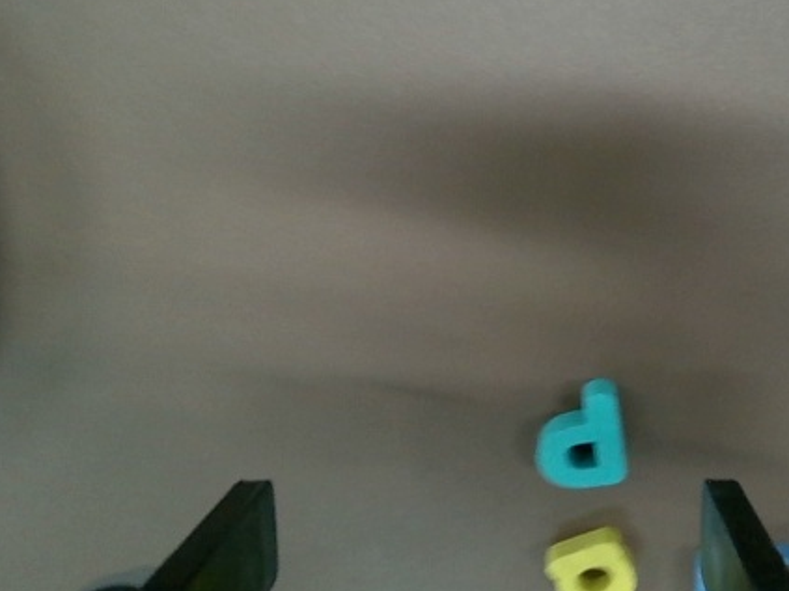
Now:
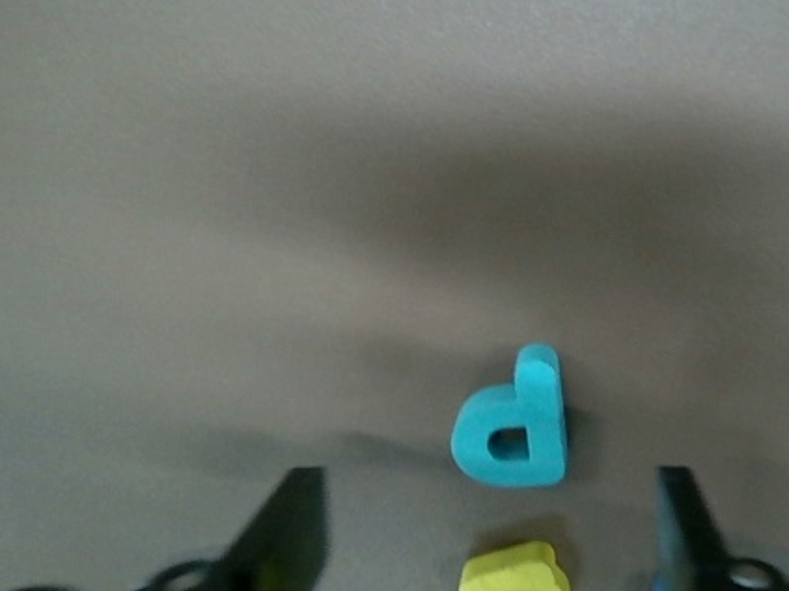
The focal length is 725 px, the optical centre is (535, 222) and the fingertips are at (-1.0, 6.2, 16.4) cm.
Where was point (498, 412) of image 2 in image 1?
[571, 434]
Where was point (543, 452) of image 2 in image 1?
[608, 461]
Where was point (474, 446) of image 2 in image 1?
[554, 460]
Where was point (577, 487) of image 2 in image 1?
[637, 482]
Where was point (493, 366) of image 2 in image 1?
[564, 396]
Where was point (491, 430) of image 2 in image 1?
[566, 447]
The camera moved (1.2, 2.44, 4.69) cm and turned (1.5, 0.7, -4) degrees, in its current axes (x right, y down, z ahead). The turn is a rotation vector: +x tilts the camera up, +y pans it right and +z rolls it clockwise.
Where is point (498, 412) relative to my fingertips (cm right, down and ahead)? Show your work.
Same point in image 1: (571, 434)
Lens distortion: small
Without the rotation = (571, 434) rotated by (-1.5, -0.7, 4) degrees = (547, 456)
Disparity in x = 547 - 498 = 49 px
Pixels from centre = 547 - 535 = 12 px
Depth = (focal length * move right - pixels from centre * move ahead) / disparity = (725 * 1.2 - 12 * 4.69) / 49 = (870 - 56.28) / 49 = 813.72 / 49 = 16.6 cm
Right of the camera = (x - centre x) * depth / focal length = (498 - 535) * 16.6 / 725 = -0.8 cm
Down from the camera = (y - centre y) * depth / focal length = (412 - 222) * 16.6 / 725 = 4.4 cm
Offset = (right, down, depth) - fingertips = (-0.8, 4.4, 16.6) - (-1.0, 6.2, 16.4) = (0.2, -1.8, 0.2) cm
Would closing now pinch that exact spot? no
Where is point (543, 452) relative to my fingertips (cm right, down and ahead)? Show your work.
Same point in image 1: (608, 461)
Lens distortion: small
Without the rotation = (608, 461) rotated by (-1.5, -0.7, 4) degrees = (582, 486)
Disparity in x = 582 - 543 = 39 px
Pixels from centre = 582 - 535 = 47 px
Depth = (focal length * move right - pixels from centre * move ahead) / disparity = (725 * 1.2 - 47 * 4.69) / 39 = (870 - 220.43) / 39 = 649.57 / 39 = 16.7 cm
Right of the camera = (x - centre x) * depth / focal length = (543 - 535) * 16.7 / 725 = 0.2 cm
Down from the camera = (y - centre y) * depth / focal length = (452 - 222) * 16.7 / 725 = 5.3 cm
Offset = (right, down, depth) - fingertips = (0.2, 5.3, 16.7) - (-1.0, 6.2, 16.4) = (1.2, -0.9, 0.3) cm
Would closing now pinch that exact spot? yes
